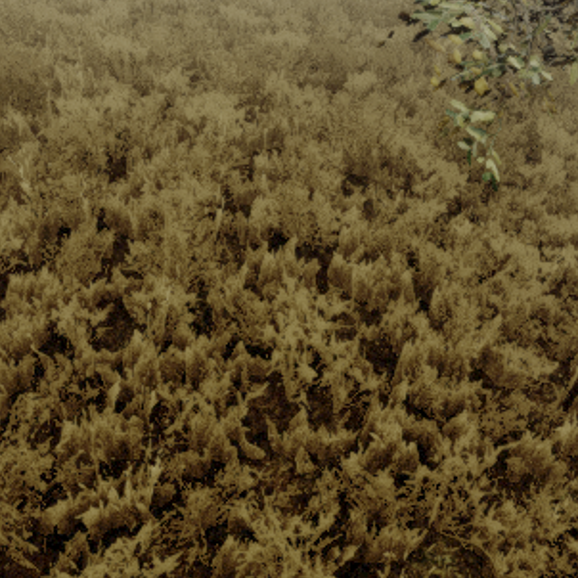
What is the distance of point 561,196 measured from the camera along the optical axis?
20.1 ft

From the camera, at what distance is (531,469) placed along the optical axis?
4.10m

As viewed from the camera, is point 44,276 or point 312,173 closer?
point 44,276

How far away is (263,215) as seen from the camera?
5.33 meters

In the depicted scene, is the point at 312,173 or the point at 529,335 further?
the point at 312,173

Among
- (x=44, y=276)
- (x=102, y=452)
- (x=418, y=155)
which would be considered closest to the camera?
(x=102, y=452)

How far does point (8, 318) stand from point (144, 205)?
4.33 feet

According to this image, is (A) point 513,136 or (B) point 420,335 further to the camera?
(A) point 513,136

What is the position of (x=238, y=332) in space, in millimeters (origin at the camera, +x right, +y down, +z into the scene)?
(-323, 264, 4425)

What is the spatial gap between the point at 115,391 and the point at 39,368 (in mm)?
751

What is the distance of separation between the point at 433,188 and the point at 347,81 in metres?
2.35

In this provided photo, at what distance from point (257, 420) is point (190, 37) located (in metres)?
5.33

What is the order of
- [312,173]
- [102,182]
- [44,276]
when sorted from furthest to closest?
[312,173], [102,182], [44,276]

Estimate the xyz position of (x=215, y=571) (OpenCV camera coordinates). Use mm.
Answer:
(-350, 1435, 3532)

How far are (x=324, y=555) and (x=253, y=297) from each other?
1774 millimetres

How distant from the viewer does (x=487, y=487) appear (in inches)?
159

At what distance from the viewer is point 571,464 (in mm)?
4184

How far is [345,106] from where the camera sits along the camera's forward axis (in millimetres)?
6425

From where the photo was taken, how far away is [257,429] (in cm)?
423

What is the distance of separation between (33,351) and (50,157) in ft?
6.65

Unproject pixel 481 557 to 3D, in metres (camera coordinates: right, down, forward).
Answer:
(1.15, 1.54, 3.73)

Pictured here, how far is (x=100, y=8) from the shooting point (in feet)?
26.4

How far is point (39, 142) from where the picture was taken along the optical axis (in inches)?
233
